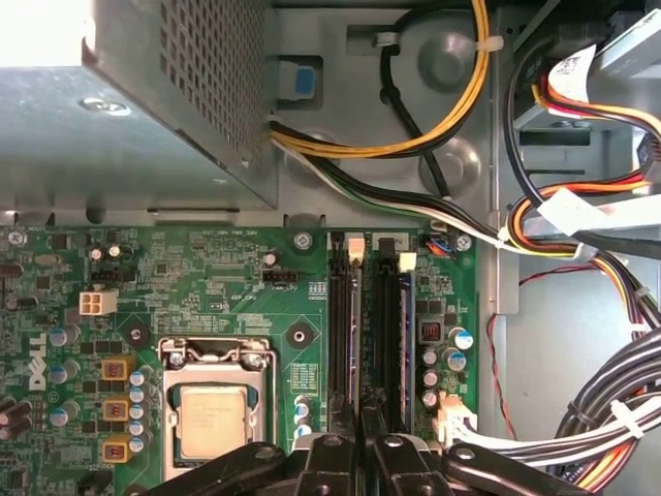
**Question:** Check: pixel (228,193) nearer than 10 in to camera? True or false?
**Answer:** true

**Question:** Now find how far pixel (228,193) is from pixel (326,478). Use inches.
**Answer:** About 3.9 in, straight-line.

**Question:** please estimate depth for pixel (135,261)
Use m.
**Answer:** Maybe 0.187 m.

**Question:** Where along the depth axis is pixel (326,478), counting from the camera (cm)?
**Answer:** Around 8.1 cm.

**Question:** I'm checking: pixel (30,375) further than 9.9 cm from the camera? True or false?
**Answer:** true

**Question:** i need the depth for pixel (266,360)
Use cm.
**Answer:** I'd estimate 18.4 cm.

